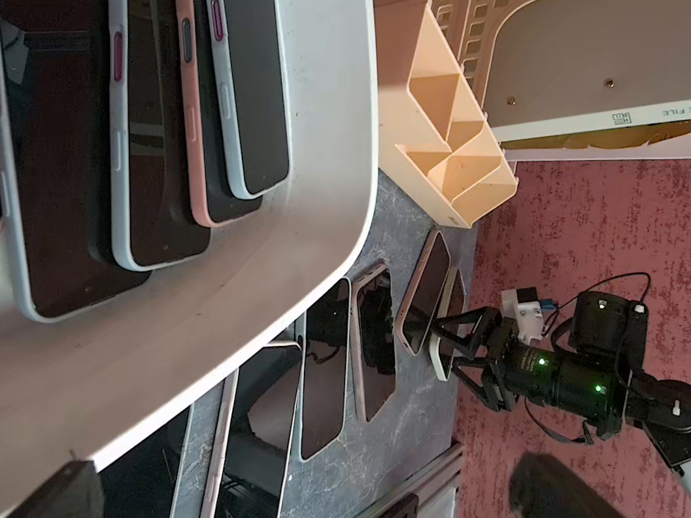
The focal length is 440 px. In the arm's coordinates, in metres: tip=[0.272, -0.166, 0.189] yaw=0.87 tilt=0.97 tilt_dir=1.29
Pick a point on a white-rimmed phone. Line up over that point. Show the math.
White-rimmed phone: pixel (151, 230)
Spot straight below the gripper: (3, 317)
Offset right in the image ≈ 0.063 m
Offset up in the image ≈ 0.032 m
Image right, in the arm's axes = (cos(yaw), sin(yaw)) = (cos(0.87), sin(0.87)) = (0.645, 0.764)
Image up, in the arm's axes = (-sin(yaw), cos(yaw)) = (-0.764, 0.645)
Move = offset right × image right + offset up × image up = 0.063 × (0.645, 0.764) + 0.032 × (-0.764, 0.645) = (0.016, 0.069) m
New position = tip + move = (0.272, -0.166) + (0.016, 0.069) = (0.288, -0.097) m
Length of the move = √(0.016² + 0.069²) = 0.071 m
Lined up before moving (within 0.02 m)? 0.071 ≥ 0.02, so no
